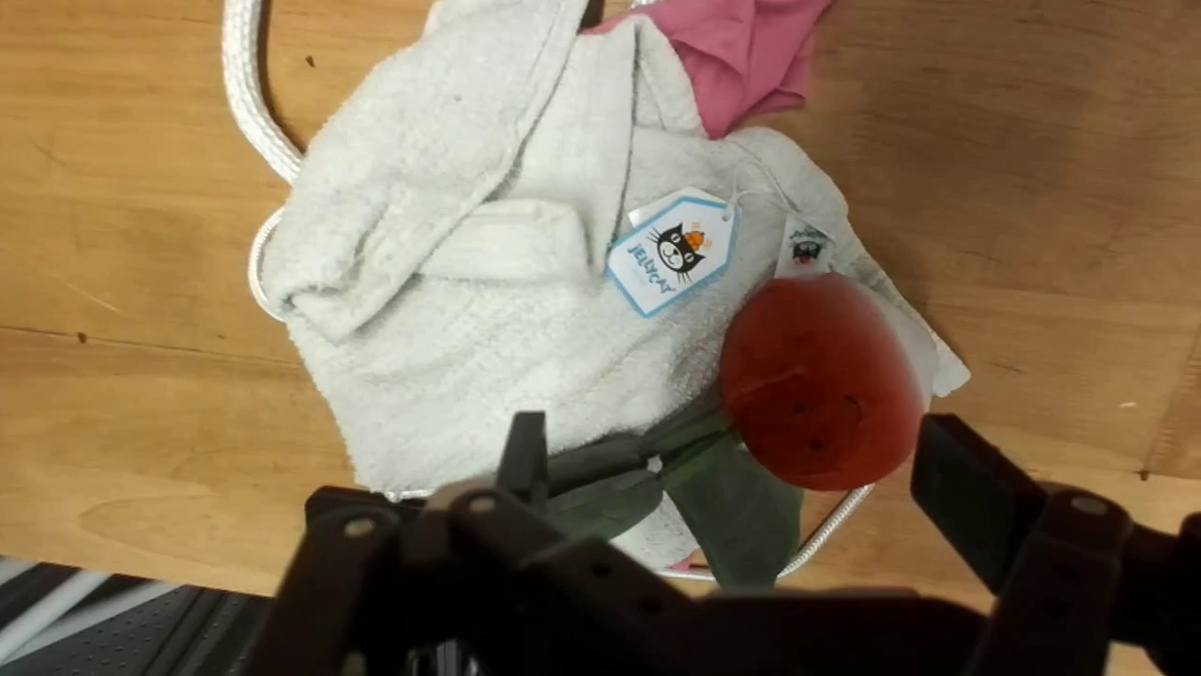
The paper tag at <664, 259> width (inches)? 2 inches
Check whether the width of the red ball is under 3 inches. yes
